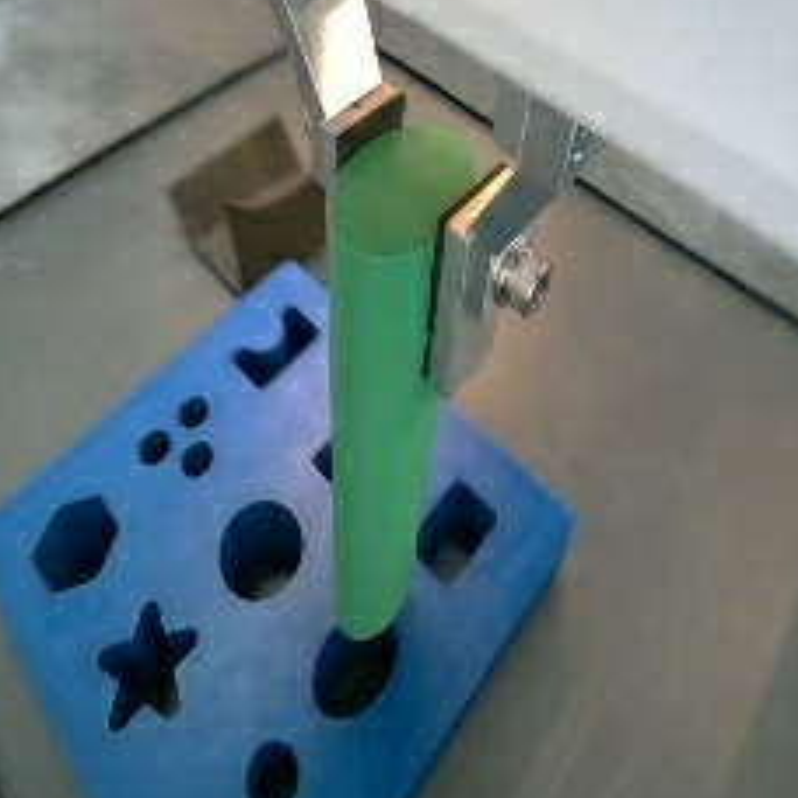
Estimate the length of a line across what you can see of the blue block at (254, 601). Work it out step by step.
True size ≈ 23.0 cm
Edges: (87, 434), (426, 773)
Size in pixels = √((426 - 87)² + (773 - 434)²) = 479 px
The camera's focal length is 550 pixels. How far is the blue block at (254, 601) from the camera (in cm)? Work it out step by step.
Distance from the camera = focal length · true size / size in pixels = 550 · 23.0 / 479 = 26.4 cm
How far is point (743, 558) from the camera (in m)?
0.326
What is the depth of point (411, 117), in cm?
55.4
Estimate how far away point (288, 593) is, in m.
0.268
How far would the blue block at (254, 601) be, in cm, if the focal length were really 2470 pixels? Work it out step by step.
Distance from the camera = focal length · true size / size in pixels = 2470 · 23.0 / 479 = 118.6 cm
